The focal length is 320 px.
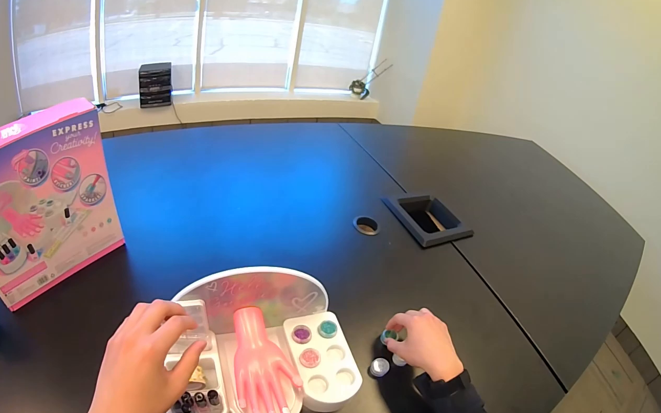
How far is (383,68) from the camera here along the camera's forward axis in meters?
2.816

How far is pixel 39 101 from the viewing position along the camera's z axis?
1.747 metres

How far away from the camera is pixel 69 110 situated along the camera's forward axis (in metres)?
0.366

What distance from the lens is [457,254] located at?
2.463 feet

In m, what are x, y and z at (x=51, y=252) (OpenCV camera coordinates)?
(-0.501, 0.081, 0.415)

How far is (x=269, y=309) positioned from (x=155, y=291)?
23.4cm

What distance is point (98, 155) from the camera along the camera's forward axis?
448 mm

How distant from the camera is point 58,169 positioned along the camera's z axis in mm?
383

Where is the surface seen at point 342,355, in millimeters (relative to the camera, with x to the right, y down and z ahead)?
(20, 226, 453)

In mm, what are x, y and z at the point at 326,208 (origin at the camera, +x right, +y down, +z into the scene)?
(-9, 4, 822)

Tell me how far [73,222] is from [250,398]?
429 mm

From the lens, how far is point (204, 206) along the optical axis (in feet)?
2.519

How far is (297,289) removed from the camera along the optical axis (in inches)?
20.53

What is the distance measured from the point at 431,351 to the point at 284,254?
350mm

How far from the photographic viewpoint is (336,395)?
40.5 centimetres
